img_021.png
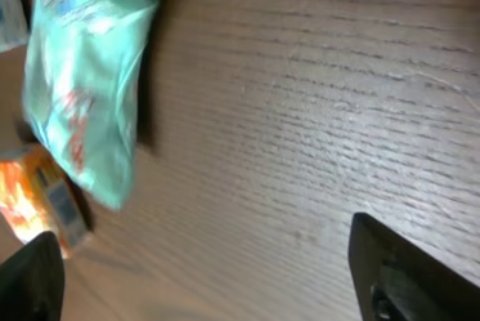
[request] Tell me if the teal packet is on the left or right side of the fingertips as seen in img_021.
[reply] left
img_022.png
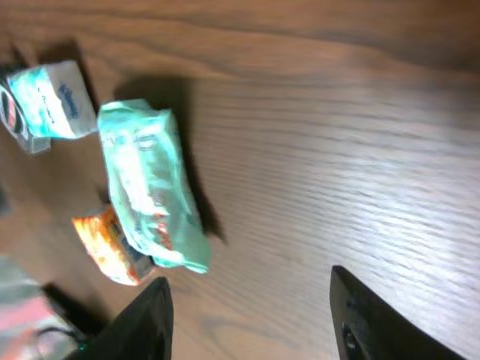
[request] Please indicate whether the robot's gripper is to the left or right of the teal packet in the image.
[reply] right
